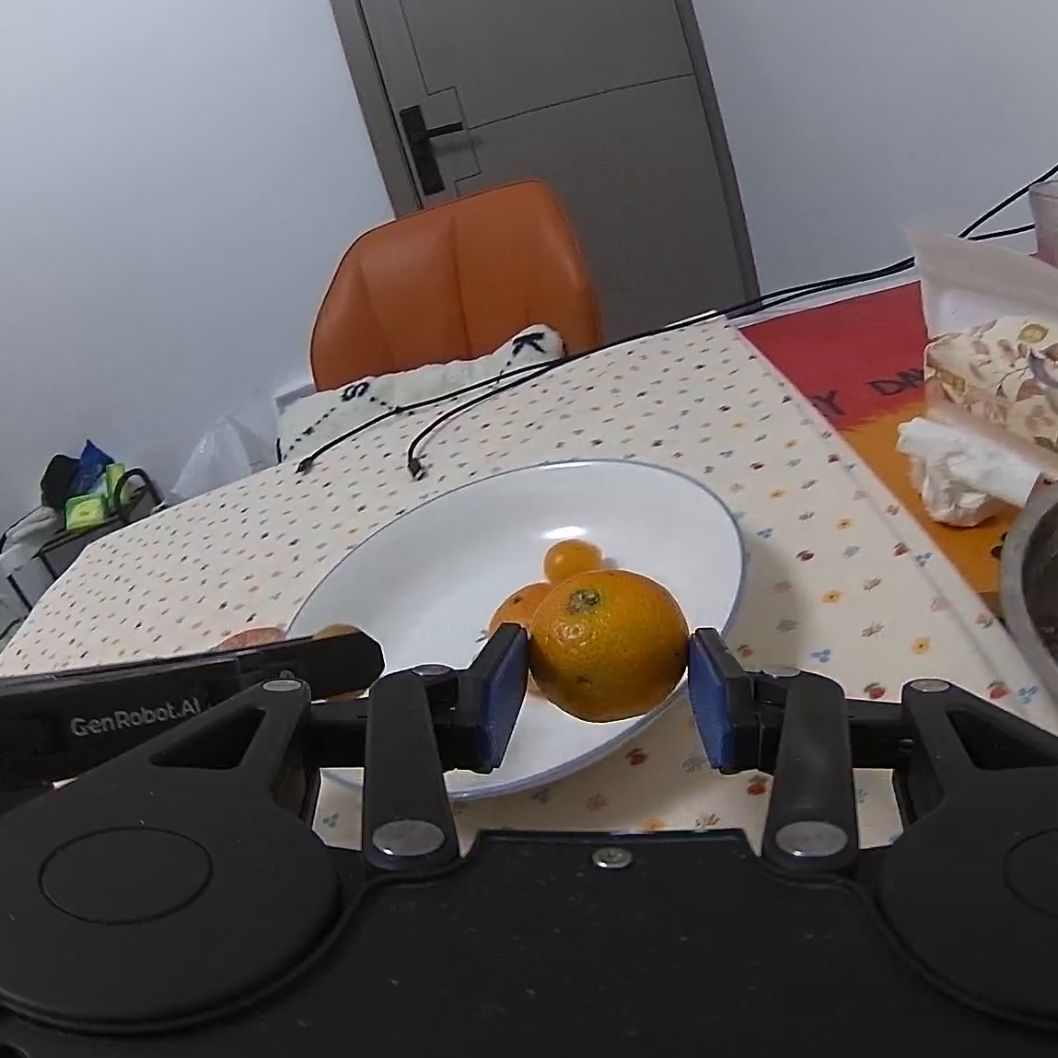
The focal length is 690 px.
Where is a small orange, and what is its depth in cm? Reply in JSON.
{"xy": [558, 555], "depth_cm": 31.6}
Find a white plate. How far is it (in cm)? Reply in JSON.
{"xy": [425, 584], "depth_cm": 34.2}
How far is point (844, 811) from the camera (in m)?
0.061
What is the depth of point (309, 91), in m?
1.443
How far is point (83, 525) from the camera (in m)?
1.533
